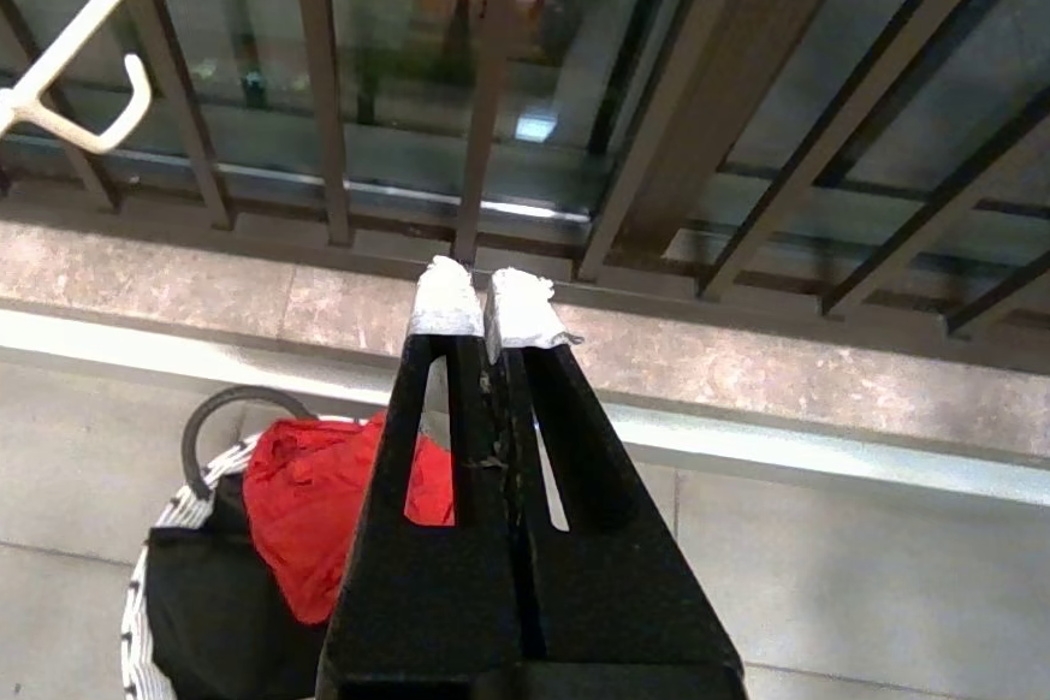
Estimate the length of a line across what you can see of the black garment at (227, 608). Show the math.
Real size ~ 12.2 cm
Endpoints: (154, 650), (274, 582)
Size in the image = sqrt((274 - 154)**2 + (650 - 582)**2) = 138 px
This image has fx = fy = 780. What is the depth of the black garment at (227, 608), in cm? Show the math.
Distance from the camera = focal length * real size / size in the image = 780 * 12.2 / 138 = 69.0 cm
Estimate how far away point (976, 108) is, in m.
0.568
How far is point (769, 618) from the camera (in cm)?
98.1
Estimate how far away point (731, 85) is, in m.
0.573
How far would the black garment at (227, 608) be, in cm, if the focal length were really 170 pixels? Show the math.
Distance from the camera = focal length * real size / size in the image = 170 * 12.2 / 138 = 15.0 cm
